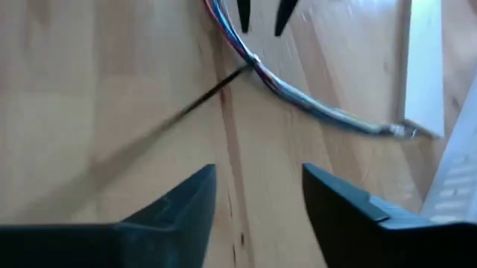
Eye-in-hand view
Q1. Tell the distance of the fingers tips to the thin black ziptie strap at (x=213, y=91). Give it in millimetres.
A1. 108

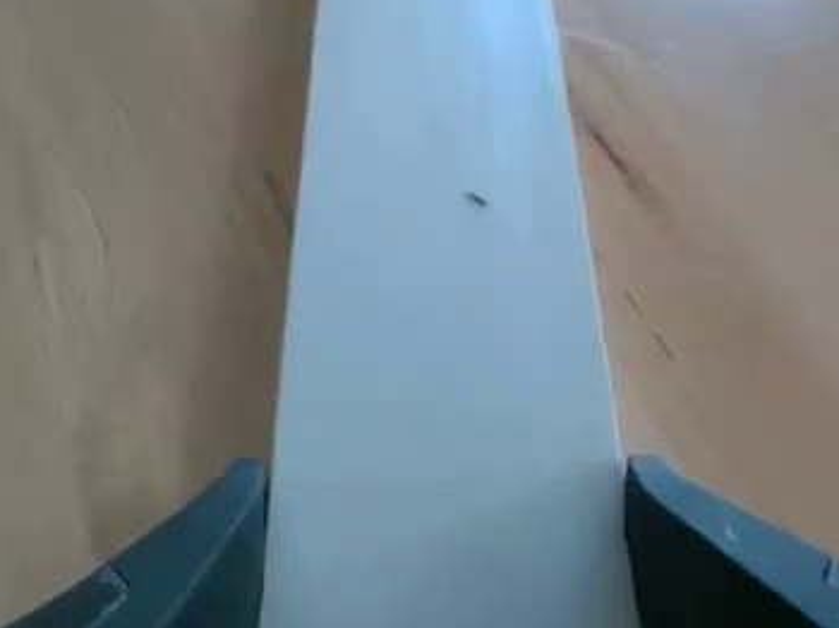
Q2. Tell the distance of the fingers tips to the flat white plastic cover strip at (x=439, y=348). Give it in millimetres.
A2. 23

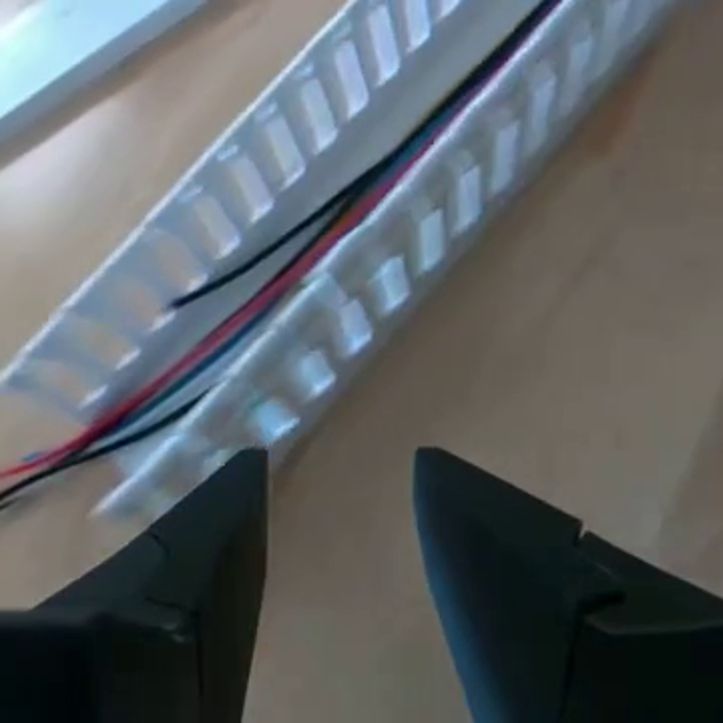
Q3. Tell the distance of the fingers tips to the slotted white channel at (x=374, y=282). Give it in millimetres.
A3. 63

